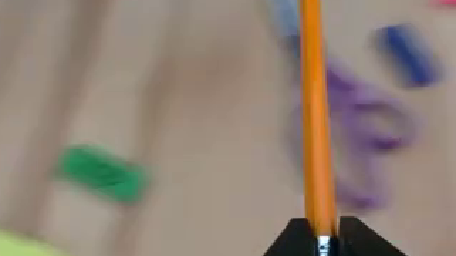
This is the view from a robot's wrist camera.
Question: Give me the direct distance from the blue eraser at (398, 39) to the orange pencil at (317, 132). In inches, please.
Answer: 8.9

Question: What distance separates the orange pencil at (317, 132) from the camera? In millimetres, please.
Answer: 112

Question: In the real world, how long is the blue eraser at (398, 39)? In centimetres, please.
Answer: 5.0

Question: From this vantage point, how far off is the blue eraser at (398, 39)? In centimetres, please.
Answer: 31.2

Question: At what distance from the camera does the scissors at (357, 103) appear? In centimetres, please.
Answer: 28.3

